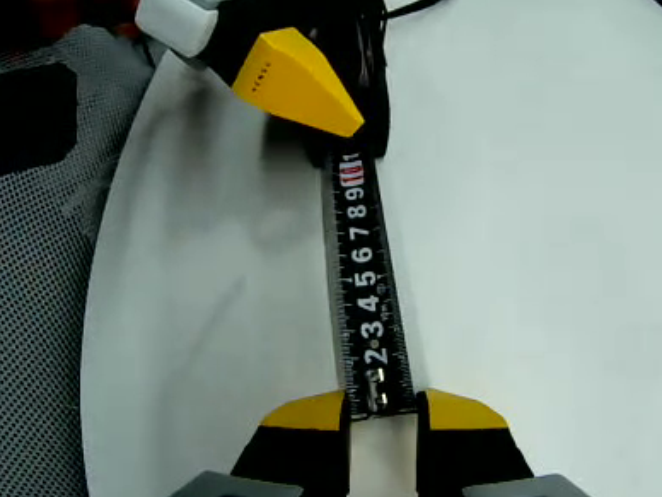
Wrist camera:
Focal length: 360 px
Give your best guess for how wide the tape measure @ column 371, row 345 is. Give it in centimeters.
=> 2.3
